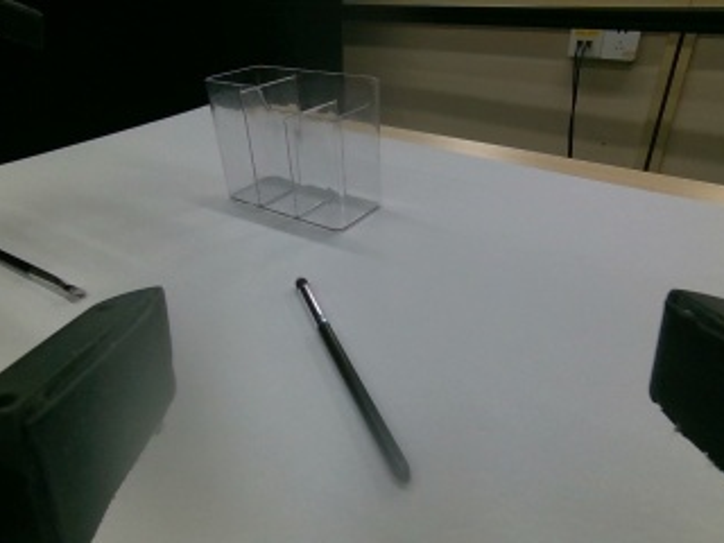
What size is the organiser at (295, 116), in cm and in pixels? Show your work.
Physical size ≈ 12.1 cm
Opposite edges: (292, 69), (292, 216)
Size in the image = 216 - 69 = 147 px
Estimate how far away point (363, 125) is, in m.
0.348
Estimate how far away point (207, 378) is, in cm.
24.4
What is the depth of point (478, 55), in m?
1.481
